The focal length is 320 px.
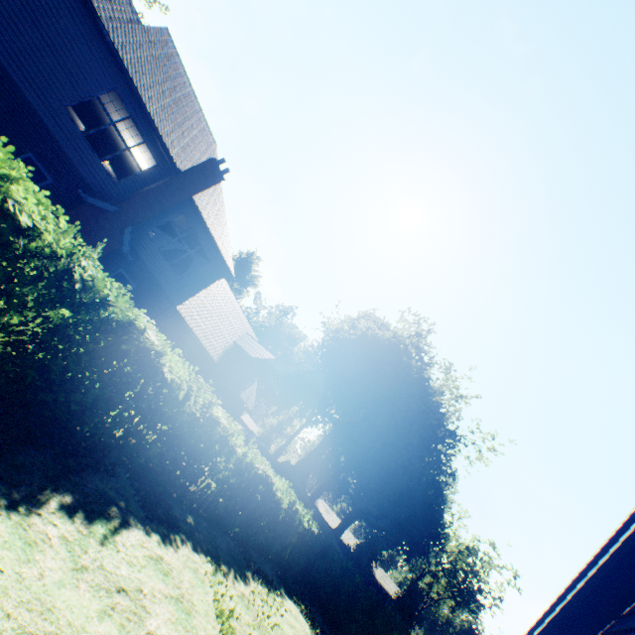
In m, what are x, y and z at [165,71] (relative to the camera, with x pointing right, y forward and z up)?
(-7.13, 14.86, 11.49)

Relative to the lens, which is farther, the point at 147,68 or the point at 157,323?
the point at 157,323

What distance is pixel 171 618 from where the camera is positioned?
4.94 meters

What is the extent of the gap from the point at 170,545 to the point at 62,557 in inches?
107

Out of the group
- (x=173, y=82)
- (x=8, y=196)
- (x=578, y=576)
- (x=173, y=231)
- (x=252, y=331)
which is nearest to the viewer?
(x=8, y=196)

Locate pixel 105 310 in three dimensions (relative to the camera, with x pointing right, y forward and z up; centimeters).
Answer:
(-392, 587, 14)

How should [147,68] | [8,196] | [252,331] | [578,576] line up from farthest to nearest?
1. [252,331]
2. [147,68]
3. [578,576]
4. [8,196]

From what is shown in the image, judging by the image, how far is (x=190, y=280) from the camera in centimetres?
1678

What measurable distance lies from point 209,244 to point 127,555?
14.1 meters

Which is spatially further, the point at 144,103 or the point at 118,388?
the point at 144,103

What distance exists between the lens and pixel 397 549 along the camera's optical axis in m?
57.8

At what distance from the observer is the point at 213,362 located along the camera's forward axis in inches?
757

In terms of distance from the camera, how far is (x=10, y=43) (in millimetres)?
10000

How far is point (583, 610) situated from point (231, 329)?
68.6 feet

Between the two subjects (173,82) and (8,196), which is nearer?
(8,196)

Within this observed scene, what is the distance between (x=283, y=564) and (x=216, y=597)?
9.24m

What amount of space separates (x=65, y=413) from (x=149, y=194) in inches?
421

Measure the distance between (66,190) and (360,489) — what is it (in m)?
56.9

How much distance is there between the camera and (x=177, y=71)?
638 inches

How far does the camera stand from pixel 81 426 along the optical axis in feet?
21.0

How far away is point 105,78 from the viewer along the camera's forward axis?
38.4 ft

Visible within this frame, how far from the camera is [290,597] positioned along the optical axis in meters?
12.1

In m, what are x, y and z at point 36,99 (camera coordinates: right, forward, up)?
(-9.58, 10.81, 7.42)
